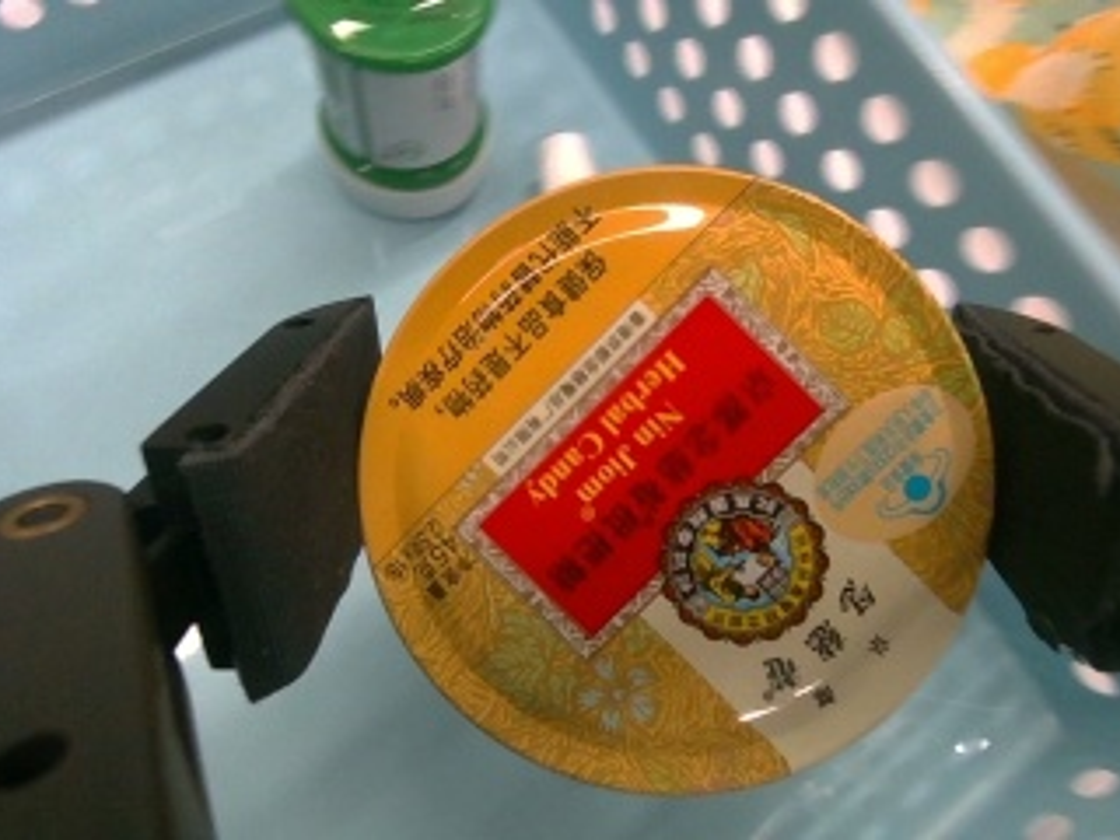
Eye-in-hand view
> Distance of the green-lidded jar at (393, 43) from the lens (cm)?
The camera is 14.0 cm from the green-lidded jar at (393, 43).
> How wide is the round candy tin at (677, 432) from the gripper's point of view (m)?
Looks like 0.066 m.
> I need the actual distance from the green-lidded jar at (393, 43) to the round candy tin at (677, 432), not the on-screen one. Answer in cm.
About 10.6 cm apart.
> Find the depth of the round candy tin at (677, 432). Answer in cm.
Estimated at 7.7 cm.
